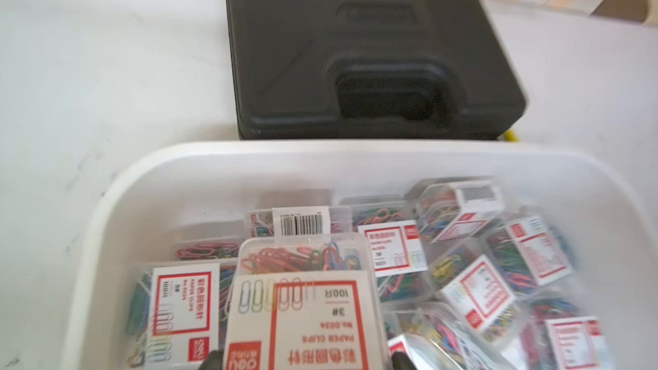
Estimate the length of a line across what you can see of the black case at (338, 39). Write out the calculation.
Physical span: about 21.7 cm
Endpoints: (230, 39), (496, 40)
Span in pixels = sqrt((496 - 230)^2 + (40 - 39)^2) = 266 px
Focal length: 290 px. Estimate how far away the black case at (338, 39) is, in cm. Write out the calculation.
Distance from the camera = focal length * physical span / span in pixels = 290 * 21.7 / 266 = 23.7 cm
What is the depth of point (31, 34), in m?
0.26
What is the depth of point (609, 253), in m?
0.22
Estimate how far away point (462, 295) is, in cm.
20.4
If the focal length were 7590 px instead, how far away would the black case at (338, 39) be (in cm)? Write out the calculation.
Distance from the camera = focal length * physical span / span in pixels = 7590 * 21.7 / 266 = 619.2 cm
